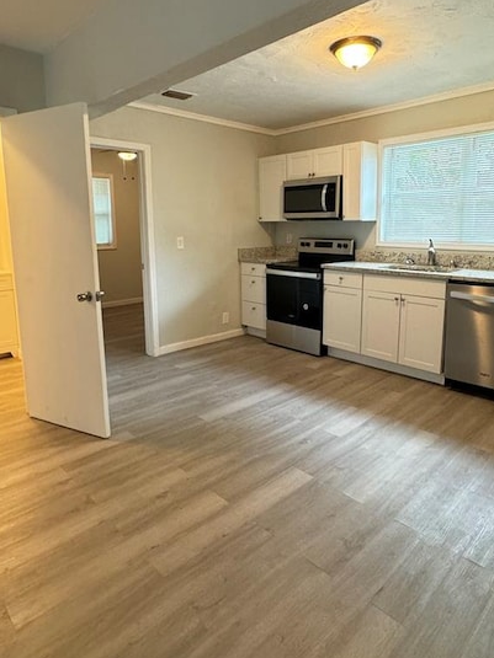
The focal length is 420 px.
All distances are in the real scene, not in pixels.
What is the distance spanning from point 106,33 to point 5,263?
326cm

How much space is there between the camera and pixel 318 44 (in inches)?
99.3

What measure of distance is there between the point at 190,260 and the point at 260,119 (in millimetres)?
1821

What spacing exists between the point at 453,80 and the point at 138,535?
3956mm

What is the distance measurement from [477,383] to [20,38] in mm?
4070

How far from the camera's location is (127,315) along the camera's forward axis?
6.45 metres

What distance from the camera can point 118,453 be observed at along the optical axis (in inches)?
106

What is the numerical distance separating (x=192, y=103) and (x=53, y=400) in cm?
299

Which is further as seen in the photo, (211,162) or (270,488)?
(211,162)

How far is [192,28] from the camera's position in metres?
1.64

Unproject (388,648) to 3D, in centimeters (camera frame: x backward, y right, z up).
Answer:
(-149, 48, -104)

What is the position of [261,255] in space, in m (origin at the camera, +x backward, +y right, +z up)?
(-5.31, 0.21, 1.00)

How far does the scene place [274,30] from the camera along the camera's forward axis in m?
1.44

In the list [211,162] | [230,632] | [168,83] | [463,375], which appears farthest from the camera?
[211,162]

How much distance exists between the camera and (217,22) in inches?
60.1

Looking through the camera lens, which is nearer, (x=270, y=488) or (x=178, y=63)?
(x=178, y=63)

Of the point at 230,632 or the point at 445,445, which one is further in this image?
the point at 445,445

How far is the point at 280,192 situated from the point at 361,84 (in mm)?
1681

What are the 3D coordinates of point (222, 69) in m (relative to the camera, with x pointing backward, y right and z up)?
(-3.01, -0.18, 2.02)

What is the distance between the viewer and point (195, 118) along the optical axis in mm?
4349

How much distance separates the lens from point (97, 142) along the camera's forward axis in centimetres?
375

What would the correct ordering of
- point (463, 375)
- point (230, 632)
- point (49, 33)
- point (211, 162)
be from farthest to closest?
1. point (211, 162)
2. point (463, 375)
3. point (49, 33)
4. point (230, 632)

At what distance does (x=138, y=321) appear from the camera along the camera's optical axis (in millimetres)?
6096
